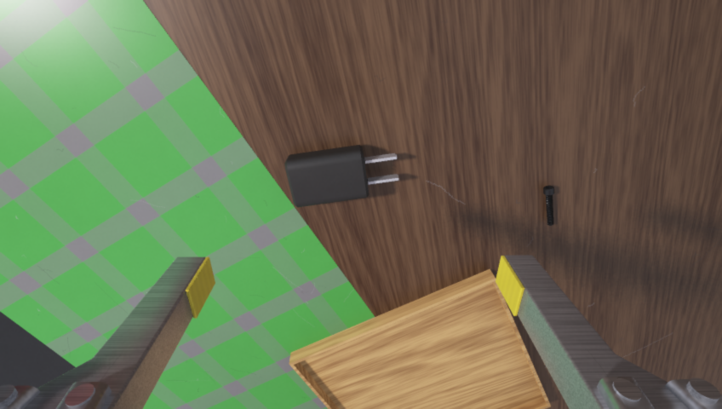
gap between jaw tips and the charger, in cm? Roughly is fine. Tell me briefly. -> Estimated at 9cm.
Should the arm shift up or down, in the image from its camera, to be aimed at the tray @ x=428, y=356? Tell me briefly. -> That's a move down.
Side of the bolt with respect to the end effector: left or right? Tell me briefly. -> For the bolt, it's right.
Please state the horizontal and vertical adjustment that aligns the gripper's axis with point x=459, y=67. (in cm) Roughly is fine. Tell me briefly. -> I'd say 6cm right and 5cm up.
